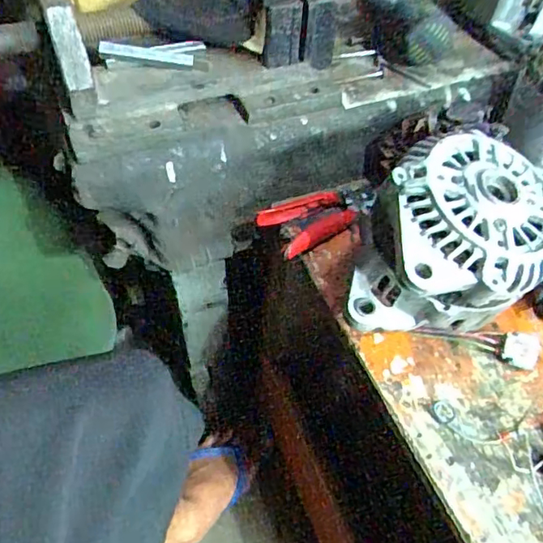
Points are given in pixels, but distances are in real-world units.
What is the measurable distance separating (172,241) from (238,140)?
0.395 feet

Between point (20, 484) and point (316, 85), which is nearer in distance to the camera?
point (20, 484)

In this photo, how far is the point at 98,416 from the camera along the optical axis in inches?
14.13

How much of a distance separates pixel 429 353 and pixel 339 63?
0.316 metres

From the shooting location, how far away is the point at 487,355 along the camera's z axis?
1.564 ft

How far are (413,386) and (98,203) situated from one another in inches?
12.37

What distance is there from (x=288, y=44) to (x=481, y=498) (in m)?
0.407

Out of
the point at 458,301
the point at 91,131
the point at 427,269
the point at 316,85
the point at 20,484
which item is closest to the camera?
the point at 20,484

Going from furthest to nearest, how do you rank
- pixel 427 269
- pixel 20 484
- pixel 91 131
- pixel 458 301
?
pixel 91 131 > pixel 458 301 > pixel 427 269 > pixel 20 484

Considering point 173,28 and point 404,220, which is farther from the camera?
point 173,28

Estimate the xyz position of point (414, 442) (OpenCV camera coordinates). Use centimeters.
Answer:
(10.9, 12.9, 43.0)

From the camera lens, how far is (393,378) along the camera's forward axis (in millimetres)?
459

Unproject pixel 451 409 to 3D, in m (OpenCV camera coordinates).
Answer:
(0.142, 0.108, 0.445)

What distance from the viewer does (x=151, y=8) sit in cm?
51.1

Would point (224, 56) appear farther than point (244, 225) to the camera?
No

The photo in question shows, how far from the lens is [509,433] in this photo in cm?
43.4

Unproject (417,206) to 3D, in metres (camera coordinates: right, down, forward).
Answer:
(0.102, -0.045, 0.394)

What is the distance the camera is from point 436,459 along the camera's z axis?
420 millimetres

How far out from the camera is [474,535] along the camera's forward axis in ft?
1.284

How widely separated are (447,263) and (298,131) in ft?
0.725

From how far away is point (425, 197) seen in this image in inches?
15.52

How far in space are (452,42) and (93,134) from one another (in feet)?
1.272

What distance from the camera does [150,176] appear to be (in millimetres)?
505
